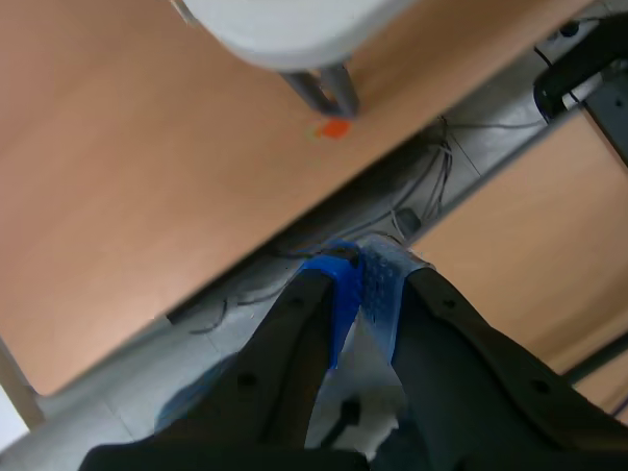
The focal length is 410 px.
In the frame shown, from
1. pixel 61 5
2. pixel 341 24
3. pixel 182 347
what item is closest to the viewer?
pixel 341 24

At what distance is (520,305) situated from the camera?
14.72 inches

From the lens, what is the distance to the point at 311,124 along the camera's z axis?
1.385 ft

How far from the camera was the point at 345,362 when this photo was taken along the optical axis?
1182 mm

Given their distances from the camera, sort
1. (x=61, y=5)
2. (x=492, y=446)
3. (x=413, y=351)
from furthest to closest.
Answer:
(x=61, y=5)
(x=413, y=351)
(x=492, y=446)

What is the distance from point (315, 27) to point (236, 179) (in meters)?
0.270

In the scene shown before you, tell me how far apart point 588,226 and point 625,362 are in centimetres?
12.7

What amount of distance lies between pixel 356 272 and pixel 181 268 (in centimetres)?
37.7

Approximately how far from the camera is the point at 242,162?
1.443ft

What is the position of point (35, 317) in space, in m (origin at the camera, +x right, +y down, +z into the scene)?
(-0.346, 0.102, 0.512)

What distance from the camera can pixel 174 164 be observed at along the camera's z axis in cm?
45.5

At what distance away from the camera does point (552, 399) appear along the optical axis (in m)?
0.063

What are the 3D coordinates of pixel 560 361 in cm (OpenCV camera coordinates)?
(22.9, 11.6, 36.8)

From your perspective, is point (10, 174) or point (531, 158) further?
point (10, 174)

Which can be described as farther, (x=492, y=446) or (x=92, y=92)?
(x=92, y=92)

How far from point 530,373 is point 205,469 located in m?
0.055

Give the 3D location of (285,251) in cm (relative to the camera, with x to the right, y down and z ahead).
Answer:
(-4.4, 2.5, 64.5)

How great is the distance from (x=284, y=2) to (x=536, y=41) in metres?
0.297

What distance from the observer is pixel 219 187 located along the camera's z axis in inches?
17.63

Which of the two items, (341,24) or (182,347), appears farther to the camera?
(182,347)

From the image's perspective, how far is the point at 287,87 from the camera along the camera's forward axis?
1.390 feet

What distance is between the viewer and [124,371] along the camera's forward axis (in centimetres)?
129.6

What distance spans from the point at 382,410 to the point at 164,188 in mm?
966
